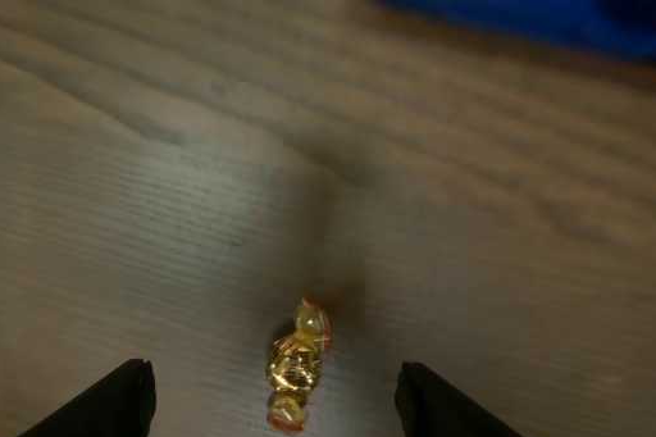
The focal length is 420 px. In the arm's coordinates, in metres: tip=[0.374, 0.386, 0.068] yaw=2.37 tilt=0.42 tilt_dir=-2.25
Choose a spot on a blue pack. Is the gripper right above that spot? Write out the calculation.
Blue pack: pixel (637, 30)
Where the gripper would land: (291, 293)
Gap right in the picture ≈ 0.112 m
Gap up in the picture ≈ 0.098 m
Picture right, in the arm's axes = (cos(yaw), sin(yaw)) = (cos(2.37), sin(2.37)) = (-0.717, 0.697)
Picture up, in the arm's axes = (-sin(yaw), cos(yaw)) = (-0.697, -0.717)
Move = gap right × picture right + gap up × picture up = 0.112 × (-0.717, 0.697) + 0.098 × (-0.697, -0.717) = (-0.149, 0.008) m
Goal = tip + move = (0.374, 0.386) + (-0.149, 0.008) = (0.225, 0.394) m
Length of the move = √((-0.149)² + 0.008²) = 0.149 m
Lined up (within 0.02 m)? 0.149 ≥ 0.02, so no
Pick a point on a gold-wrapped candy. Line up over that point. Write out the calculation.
Gold-wrapped candy: pixel (301, 347)
Where the gripper would land: (291, 293)
Gap right in the picture ≈ 0.005 m
Gap up in the picture ≈ -0.018 m
Picture right, in the arm's axes = (cos(yaw), sin(yaw)) = (cos(2.37), sin(2.37)) = (-0.717, 0.697)
Picture up, in the arm's axes = (-sin(yaw), cos(yaw)) = (-0.697, -0.717)
Move = gap right × picture right + gap up × picture up = 0.005 × (-0.717, 0.697) + (-0.018) × (-0.697, -0.717) = (0.009, 0.016) m
Goal = tip + move = (0.374, 0.386) + (0.009, 0.016) = (0.383, 0.402) m
Length of the move = √(0.009² + 0.016²) = 0.018 m
Lined up already (within 0.02 m)? 0.018 < 0.02, so yes
